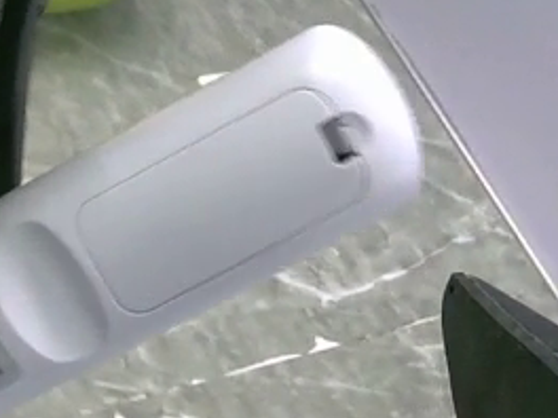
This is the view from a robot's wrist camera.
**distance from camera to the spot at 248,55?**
69.5 centimetres

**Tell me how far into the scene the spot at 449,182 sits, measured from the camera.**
75.6 centimetres

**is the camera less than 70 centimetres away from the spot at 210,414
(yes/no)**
Yes

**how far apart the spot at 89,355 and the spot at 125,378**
26.7 centimetres

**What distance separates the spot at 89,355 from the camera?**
18.7 centimetres

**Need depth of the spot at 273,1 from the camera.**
77.4 centimetres

